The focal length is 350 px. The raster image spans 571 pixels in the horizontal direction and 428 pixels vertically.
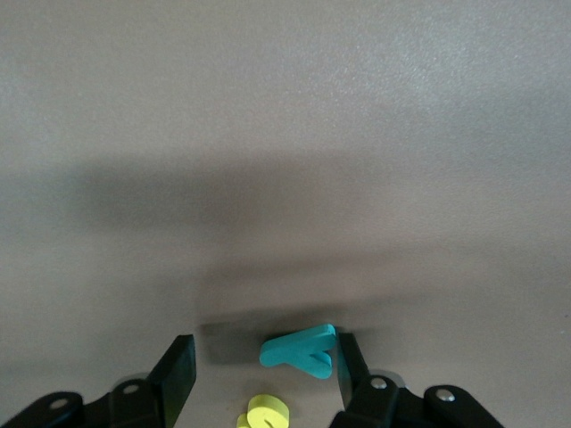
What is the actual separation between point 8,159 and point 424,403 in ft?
0.58

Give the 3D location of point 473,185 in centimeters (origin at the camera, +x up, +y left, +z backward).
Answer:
(1.3, -7.6, -14.0)

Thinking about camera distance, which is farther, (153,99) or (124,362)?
(124,362)

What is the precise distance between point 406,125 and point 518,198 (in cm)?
5.7

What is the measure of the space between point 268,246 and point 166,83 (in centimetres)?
7.6

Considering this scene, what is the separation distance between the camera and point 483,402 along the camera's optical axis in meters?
0.17

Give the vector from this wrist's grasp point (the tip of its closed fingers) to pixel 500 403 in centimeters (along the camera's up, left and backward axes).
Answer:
(-2.7, -11.3, -0.1)

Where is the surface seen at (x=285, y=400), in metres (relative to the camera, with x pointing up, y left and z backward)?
(-0.088, 0.002, -0.166)

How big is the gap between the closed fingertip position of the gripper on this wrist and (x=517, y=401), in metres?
0.12

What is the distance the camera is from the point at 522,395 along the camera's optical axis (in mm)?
164

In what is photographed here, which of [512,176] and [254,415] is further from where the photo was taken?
[254,415]

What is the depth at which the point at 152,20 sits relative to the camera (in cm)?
12.7

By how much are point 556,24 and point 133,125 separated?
6.43 inches

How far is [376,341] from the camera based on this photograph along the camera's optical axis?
15.7 cm

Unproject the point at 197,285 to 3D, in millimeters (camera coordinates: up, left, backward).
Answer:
(-30, 40, -152)

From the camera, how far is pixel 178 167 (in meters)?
0.14

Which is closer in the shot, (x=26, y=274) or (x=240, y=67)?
(x=240, y=67)

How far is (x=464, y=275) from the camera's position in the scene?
15.0cm

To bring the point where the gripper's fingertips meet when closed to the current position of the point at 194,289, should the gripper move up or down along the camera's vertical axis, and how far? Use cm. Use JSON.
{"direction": "up", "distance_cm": 3.1}

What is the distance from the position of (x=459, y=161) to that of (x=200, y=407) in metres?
0.16

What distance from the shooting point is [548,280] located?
150 mm

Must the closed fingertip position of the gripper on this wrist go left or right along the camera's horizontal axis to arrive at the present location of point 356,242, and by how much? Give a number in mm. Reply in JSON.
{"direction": "right", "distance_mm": 39}

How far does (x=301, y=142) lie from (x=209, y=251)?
6.0 cm

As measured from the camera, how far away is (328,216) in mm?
144

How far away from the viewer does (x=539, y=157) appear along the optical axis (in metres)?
0.14
